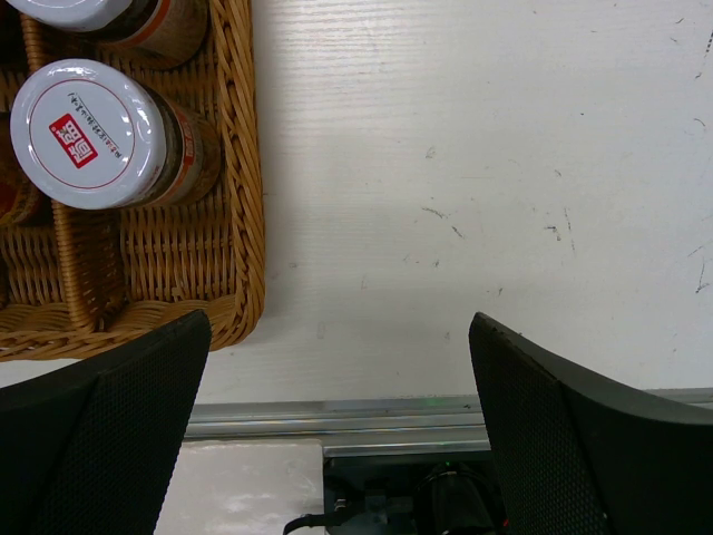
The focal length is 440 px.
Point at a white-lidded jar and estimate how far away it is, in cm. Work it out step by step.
Position in the image: (100, 144)
Edges: (77, 206), (144, 88)
Apparent size = √((144 − 77)² + (206 − 88)²) = 136 px
Real size ≈ 5.8 cm
Distance from the camera = focal length × real size / apparent size = 440 × 5.8 / 136 = 18.8 cm
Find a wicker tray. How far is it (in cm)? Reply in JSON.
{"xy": [93, 279], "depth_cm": 25.6}
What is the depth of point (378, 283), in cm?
30.8
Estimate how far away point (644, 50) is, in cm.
27.4
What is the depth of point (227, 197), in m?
0.280
